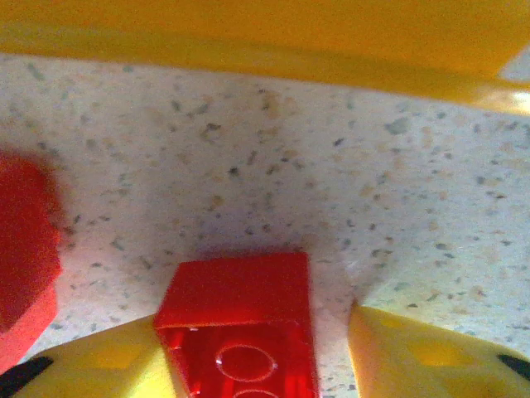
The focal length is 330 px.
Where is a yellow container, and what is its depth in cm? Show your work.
Pixel: (442, 50)
Edges: (72, 57), (513, 57)
Span in pixels = 513 - 72 = 441 px
Real span ≈ 8.2 cm
Depth = focal length * real span / span in pixels = 330 * 8.2 / 441 = 6.1 cm
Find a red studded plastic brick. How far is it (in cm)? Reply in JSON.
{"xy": [233, 321], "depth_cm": 6.3}
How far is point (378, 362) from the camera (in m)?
0.07
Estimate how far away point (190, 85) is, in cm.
6.4
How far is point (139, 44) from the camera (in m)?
0.06
